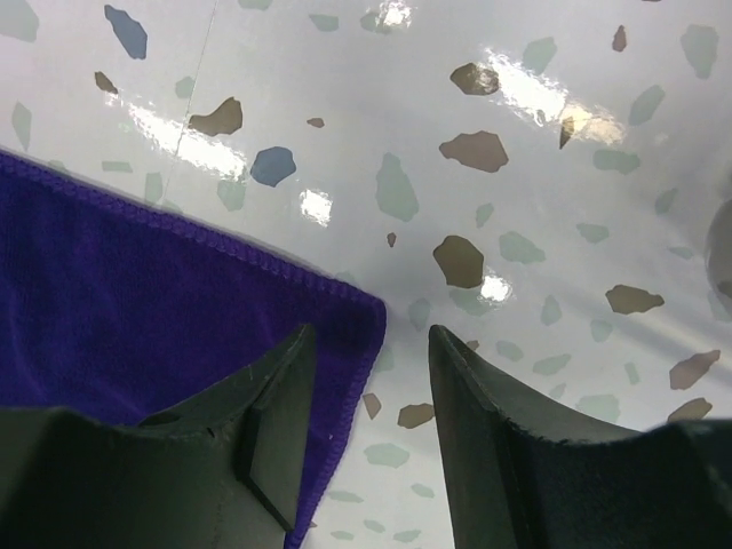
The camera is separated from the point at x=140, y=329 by 17.6 centimetres.
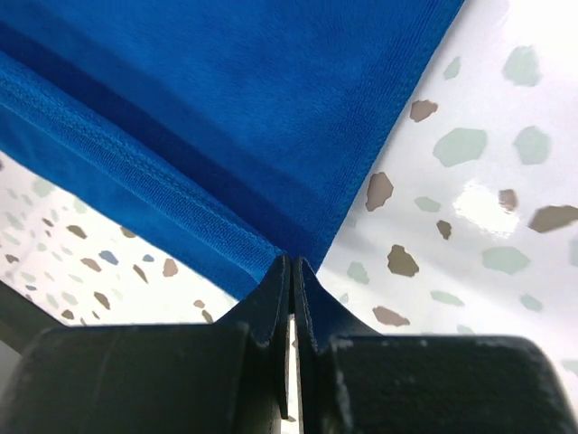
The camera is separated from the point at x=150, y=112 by 18.9 centimetres.
